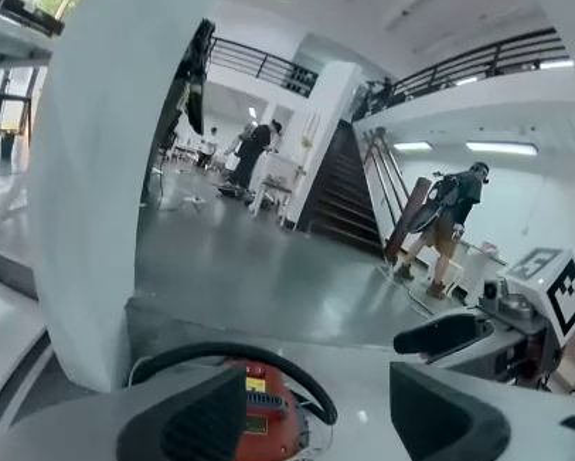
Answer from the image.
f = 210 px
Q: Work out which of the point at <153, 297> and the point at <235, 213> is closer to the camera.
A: the point at <153, 297>
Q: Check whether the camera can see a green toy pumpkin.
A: no
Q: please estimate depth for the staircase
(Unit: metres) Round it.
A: 3.3 m
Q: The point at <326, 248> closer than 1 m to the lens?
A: no
